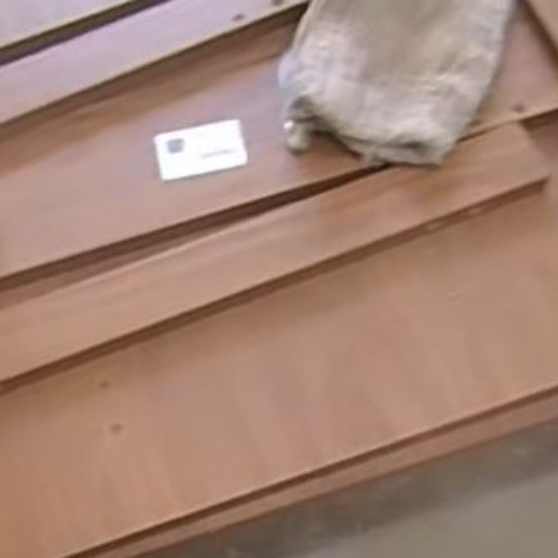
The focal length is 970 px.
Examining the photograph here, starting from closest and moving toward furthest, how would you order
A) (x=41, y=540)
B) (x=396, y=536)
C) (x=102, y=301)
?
(x=41, y=540)
(x=102, y=301)
(x=396, y=536)

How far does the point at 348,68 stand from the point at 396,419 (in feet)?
0.794

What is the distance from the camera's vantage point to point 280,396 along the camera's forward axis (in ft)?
2.035

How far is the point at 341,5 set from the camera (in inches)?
27.82

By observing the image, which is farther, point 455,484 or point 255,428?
point 455,484

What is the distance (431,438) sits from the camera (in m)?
0.605

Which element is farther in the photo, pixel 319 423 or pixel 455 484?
pixel 455 484

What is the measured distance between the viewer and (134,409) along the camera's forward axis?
61.7 cm

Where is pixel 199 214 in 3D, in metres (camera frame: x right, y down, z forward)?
(-0.056, -0.045, 0.682)

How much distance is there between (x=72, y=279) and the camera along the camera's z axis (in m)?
0.661

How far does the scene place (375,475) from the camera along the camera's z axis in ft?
1.973

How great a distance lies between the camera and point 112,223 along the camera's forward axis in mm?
677

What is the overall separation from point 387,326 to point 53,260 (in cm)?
23.2

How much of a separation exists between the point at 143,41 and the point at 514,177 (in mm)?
285

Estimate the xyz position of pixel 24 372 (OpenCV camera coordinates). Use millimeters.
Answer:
(-168, 61, 629)

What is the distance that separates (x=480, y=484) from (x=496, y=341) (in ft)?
0.489

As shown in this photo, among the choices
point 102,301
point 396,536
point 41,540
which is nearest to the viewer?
point 41,540

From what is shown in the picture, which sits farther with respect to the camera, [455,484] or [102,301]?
[455,484]

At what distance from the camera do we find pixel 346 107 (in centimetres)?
66.7

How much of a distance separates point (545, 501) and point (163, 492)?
299 mm

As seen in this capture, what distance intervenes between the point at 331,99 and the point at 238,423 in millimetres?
225

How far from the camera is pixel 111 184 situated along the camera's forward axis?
0.689m

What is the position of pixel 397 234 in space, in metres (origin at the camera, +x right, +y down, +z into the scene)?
(0.080, -0.029, 0.670)
